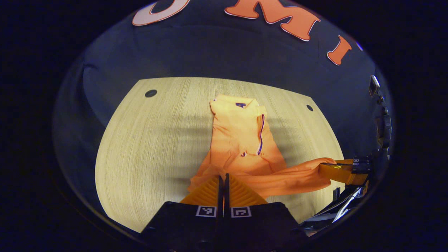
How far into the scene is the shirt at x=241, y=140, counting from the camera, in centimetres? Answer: 33.4 cm
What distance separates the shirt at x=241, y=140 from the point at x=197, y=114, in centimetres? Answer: 17.9 cm
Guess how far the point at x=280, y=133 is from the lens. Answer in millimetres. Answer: 366 mm
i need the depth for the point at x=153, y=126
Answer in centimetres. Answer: 32.3 cm
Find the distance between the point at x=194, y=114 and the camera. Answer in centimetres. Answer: 38.0 cm
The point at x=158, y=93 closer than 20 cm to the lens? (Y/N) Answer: N
